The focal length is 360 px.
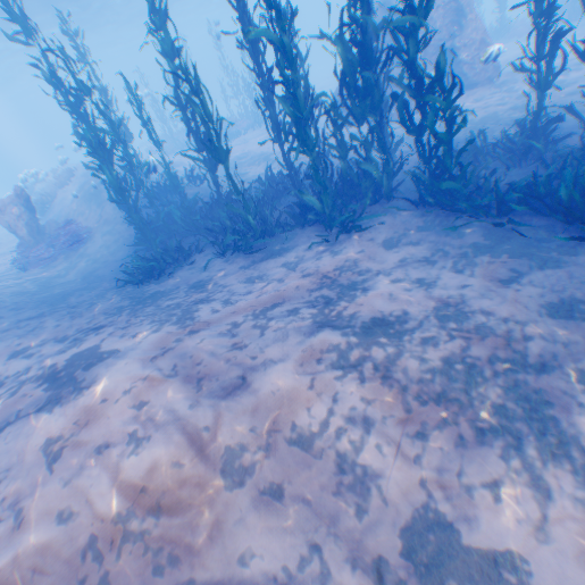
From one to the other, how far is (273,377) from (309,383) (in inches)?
18.5

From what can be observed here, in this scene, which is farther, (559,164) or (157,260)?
(157,260)

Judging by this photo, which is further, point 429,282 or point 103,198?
point 103,198

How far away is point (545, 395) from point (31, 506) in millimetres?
5826

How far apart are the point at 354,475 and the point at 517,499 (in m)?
1.54

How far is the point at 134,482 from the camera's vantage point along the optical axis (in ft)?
12.9

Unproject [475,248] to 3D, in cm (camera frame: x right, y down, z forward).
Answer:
(325, -80, 669)

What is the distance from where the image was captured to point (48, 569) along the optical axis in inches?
140

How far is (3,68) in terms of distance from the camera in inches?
1534

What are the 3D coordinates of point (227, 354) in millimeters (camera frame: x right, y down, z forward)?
(-913, 861, 5010)

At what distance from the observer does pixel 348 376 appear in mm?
4697

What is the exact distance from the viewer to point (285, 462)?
4015 millimetres

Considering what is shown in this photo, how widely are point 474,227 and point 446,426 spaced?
4455 millimetres

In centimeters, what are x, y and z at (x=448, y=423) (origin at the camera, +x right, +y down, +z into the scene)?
(173, 146, 421)

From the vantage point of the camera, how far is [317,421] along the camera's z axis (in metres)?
4.31

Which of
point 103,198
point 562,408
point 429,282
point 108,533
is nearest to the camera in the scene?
point 108,533

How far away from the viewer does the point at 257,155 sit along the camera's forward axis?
61.5 feet

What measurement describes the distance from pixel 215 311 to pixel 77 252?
32.8 ft

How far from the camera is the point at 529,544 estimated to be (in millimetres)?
3492

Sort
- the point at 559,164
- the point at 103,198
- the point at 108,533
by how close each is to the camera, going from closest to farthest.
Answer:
the point at 108,533 < the point at 559,164 < the point at 103,198

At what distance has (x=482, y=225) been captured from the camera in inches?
283

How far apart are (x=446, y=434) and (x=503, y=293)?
255 cm
